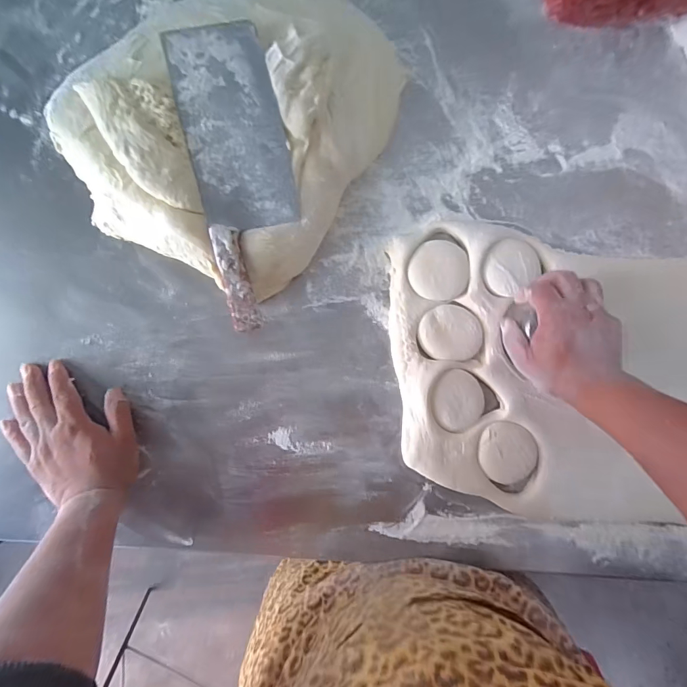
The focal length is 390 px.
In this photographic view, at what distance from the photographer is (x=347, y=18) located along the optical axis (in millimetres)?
449

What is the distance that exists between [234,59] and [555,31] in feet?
1.357

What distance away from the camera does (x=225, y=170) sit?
0.428 metres

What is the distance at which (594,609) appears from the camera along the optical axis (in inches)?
51.45

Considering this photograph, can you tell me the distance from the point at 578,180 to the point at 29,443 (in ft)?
2.403

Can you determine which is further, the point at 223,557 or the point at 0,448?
the point at 223,557

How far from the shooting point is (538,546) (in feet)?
1.665

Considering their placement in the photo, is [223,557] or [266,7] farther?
[223,557]

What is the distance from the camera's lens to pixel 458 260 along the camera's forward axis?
1.584 ft

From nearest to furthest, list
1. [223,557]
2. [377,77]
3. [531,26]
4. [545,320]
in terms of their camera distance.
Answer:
[545,320]
[377,77]
[531,26]
[223,557]

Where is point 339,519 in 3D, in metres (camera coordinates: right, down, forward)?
(-0.005, 0.219, 0.489)

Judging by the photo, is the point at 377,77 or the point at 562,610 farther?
the point at 562,610

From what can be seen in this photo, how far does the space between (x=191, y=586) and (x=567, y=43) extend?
153.0 cm

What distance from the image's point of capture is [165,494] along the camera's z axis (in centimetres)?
47.2

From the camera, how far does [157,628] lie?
1171 millimetres

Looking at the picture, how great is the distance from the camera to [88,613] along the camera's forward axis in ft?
1.069

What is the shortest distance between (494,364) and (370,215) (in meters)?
0.241

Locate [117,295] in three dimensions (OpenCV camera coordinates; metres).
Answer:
(-0.272, -0.058, 0.473)

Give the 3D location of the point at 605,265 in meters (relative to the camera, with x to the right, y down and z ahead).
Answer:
(0.319, -0.096, 0.478)

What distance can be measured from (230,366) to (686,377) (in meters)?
0.592

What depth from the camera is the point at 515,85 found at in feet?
1.649

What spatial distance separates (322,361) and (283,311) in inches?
3.09

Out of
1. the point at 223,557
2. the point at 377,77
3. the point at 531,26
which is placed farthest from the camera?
the point at 223,557
